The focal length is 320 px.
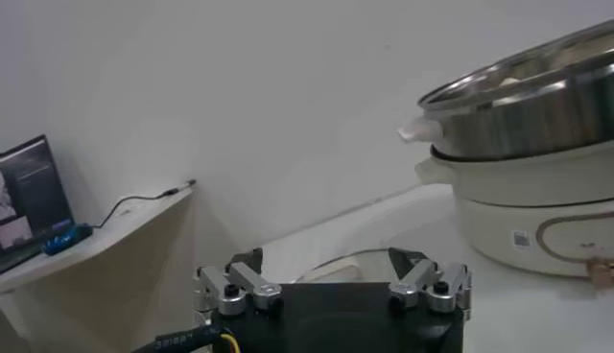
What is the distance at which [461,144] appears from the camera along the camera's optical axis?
0.348m

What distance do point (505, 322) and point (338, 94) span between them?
54.5 centimetres

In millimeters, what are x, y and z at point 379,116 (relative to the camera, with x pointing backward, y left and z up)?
(-724, -165, 149)

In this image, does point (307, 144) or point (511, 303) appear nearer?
point (511, 303)

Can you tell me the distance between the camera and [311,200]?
0.790 metres

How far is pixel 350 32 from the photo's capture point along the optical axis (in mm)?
683

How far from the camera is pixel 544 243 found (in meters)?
0.314

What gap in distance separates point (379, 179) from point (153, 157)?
1.856ft

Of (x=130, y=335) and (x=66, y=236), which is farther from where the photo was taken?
(x=130, y=335)

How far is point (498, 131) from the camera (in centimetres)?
30.5

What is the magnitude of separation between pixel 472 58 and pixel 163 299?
1001 mm

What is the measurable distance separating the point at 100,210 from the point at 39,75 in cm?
36.2

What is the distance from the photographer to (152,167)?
806mm

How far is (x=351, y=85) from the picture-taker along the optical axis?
2.336 feet

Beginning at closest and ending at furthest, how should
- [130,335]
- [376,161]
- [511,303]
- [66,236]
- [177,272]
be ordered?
[511,303], [66,236], [376,161], [177,272], [130,335]

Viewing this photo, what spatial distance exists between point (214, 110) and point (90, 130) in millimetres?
333

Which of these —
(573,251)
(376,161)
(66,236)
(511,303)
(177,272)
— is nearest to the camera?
(573,251)

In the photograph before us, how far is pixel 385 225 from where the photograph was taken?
2.089 feet

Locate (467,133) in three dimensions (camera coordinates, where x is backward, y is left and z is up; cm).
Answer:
(-33.3, -17.0, 5.1)

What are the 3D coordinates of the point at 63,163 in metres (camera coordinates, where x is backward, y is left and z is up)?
(-0.826, 0.641, 0.048)

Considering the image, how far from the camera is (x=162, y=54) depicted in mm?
731

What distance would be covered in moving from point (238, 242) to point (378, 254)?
17.03 inches

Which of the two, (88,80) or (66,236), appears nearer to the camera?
(66,236)
